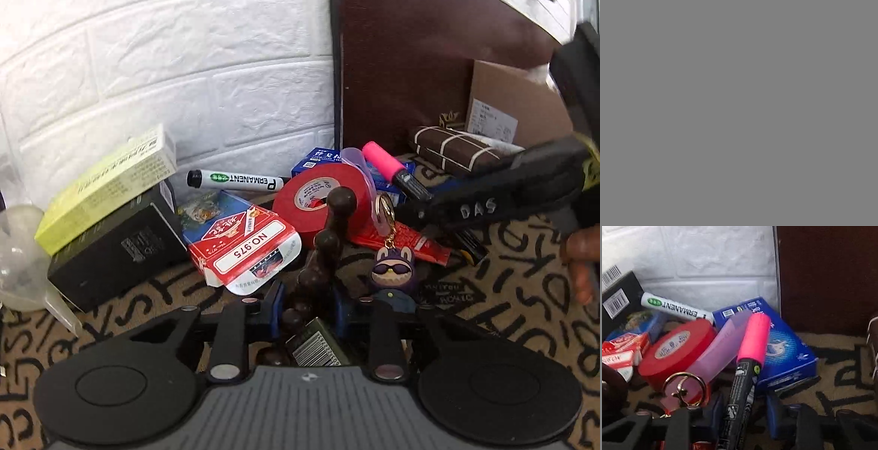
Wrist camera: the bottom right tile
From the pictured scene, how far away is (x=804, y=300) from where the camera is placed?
205 mm

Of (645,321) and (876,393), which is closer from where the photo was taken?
(876,393)

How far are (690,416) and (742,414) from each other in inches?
1.20

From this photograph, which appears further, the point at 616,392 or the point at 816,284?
the point at 816,284

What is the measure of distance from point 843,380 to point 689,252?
18.9cm

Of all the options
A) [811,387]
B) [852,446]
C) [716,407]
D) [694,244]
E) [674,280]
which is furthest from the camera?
[674,280]

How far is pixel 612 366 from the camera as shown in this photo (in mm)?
176

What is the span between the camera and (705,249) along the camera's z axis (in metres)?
0.22

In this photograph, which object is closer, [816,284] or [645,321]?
[816,284]

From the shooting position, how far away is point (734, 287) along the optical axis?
237 millimetres

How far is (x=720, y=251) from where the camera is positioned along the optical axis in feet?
0.70

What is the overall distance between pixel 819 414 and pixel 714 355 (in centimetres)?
8.0

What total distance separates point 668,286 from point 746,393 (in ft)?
0.63

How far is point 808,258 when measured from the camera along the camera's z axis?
0.18m

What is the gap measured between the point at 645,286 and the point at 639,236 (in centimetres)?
6.7

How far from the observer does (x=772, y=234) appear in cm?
18.9

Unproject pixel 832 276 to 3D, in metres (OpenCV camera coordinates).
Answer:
(0.078, -0.053, 0.181)

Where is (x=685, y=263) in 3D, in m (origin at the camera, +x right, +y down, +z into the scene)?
(-0.059, -0.080, 0.235)

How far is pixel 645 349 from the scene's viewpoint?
0.20 m

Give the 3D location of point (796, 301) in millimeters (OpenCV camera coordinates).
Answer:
(53, -34, 210)

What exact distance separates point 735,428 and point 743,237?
0.17m

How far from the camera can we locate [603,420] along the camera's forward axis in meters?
0.11

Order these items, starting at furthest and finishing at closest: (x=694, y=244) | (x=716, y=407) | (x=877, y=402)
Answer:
1. (x=694, y=244)
2. (x=877, y=402)
3. (x=716, y=407)
